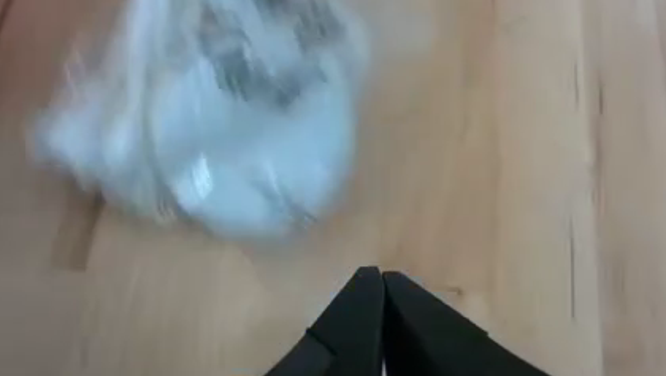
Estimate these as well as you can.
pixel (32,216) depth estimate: 14.8 centimetres
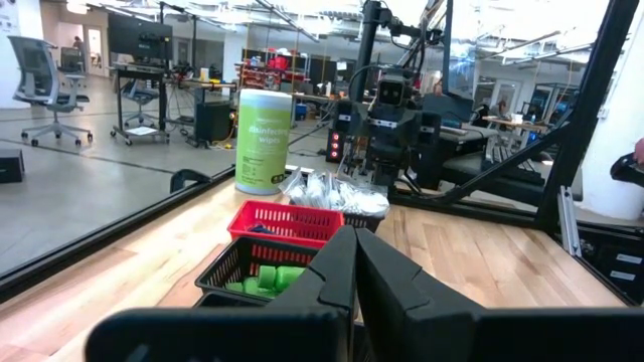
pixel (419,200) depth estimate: 77.3 centimetres
